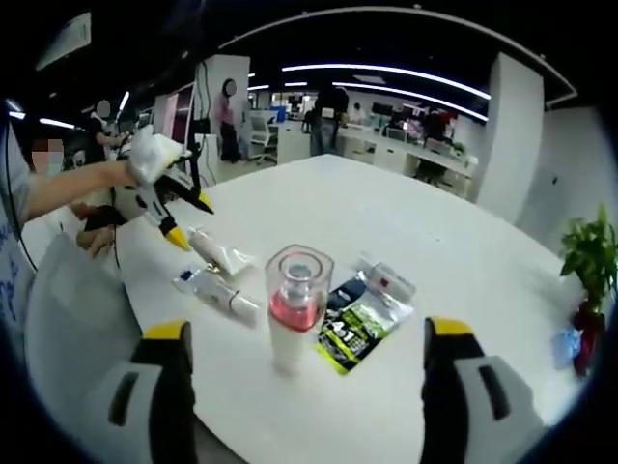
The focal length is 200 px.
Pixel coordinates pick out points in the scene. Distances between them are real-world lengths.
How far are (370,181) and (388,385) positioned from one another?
75.7 centimetres

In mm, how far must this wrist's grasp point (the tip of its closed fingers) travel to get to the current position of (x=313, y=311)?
9

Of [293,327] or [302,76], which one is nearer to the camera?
[293,327]

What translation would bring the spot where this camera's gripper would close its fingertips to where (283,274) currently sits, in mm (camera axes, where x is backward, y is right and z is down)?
(6, -26, -29)

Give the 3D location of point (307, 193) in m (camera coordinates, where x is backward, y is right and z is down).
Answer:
(-0.635, 0.001, -0.117)

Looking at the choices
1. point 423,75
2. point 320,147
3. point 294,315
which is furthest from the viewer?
point 423,75

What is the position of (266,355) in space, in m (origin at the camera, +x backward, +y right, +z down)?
(-0.214, -0.050, 0.154)

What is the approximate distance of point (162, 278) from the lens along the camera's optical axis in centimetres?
29.2

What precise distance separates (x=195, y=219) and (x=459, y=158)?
16.816 ft

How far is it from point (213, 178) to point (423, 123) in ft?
13.02

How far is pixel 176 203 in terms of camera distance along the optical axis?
0.53 metres

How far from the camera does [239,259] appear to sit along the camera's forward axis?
0.34m

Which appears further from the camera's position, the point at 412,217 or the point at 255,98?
the point at 255,98

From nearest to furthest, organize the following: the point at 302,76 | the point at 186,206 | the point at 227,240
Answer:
the point at 227,240
the point at 186,206
the point at 302,76

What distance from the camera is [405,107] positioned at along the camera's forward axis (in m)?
3.64

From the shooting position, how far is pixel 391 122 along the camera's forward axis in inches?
148.41

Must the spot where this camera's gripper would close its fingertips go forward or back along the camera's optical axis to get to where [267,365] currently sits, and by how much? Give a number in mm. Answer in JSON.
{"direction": "forward", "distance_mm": 74}

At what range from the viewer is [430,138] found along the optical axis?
108.26 inches

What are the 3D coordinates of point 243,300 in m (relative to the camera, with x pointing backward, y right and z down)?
(-0.255, -0.086, 0.094)

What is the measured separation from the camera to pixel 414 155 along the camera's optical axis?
194.8 centimetres

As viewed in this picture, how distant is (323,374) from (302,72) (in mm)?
5959

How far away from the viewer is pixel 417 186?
84.1 cm

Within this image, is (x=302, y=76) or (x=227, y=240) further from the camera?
(x=302, y=76)

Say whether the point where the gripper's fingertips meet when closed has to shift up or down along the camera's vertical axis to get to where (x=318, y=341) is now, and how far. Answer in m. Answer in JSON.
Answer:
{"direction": "down", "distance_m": 0.089}

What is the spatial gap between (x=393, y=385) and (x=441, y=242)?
0.41 metres

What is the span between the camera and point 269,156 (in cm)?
332.3

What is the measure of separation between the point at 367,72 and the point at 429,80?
1646 millimetres
